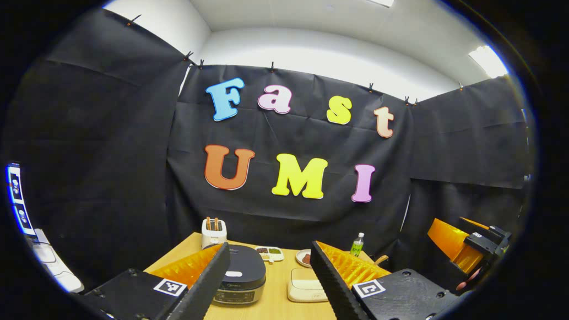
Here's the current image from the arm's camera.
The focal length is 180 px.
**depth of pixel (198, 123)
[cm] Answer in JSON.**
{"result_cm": 105.4}

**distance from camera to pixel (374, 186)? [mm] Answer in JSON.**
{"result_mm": 1089}

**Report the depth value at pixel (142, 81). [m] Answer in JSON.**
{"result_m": 0.632}

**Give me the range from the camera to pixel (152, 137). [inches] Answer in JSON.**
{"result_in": 32.4}

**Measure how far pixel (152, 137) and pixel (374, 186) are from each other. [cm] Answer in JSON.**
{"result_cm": 147.3}

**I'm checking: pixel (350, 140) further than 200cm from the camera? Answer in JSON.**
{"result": false}

